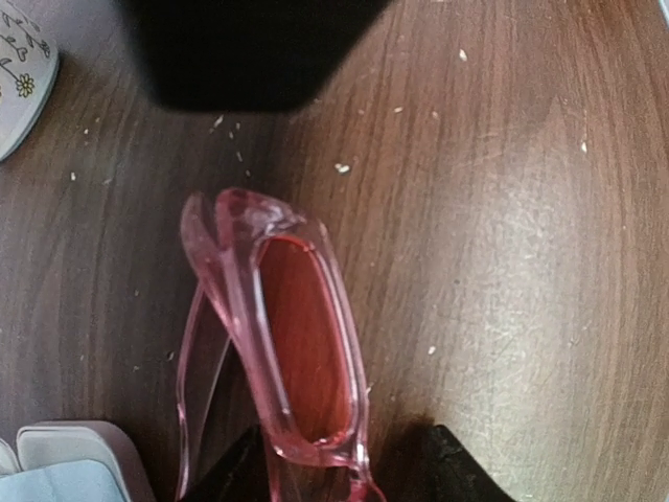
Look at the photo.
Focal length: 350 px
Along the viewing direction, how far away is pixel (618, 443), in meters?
It's 0.086 meters away.

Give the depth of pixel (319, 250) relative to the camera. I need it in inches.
Pixel (319, 250) sits about 4.1 inches away.

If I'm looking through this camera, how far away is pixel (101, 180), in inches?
That's 4.7 inches.

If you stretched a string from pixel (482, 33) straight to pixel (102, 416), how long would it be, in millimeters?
Around 209 millimeters.

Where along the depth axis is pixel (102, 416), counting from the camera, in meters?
Maybe 0.106 meters.

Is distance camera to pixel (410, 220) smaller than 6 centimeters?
No

